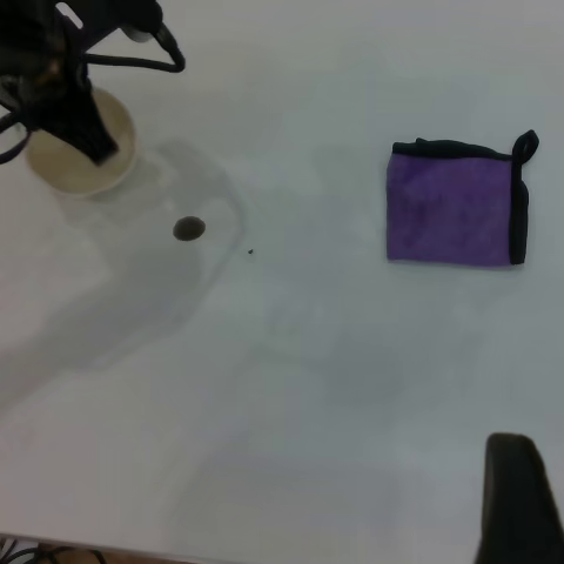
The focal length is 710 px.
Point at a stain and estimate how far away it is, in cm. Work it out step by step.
Position in the image: (189, 230)
Endpoints: (173, 229), (205, 229)
Span in pixels = 205 − 173 = 32 px
Actual span ≈ 2.7 cm
Distance from the camera = focal length × actual span / span in pixels = 710 × 2.7 / 32 = 59.9 cm
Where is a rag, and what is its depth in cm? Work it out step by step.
Position in the image: (455, 210)
Endpoints: (387, 199), (528, 199)
Span in pixels = 528 − 387 = 141 px
Actual span ≈ 11.6 cm
Distance from the camera = focal length × actual span / span in pixels = 710 × 11.6 / 141 = 58.4 cm
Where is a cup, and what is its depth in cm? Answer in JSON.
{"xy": [81, 165], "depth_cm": 59.4}
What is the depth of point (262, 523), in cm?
46.9
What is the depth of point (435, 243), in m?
0.57
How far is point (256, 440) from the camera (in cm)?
50.0
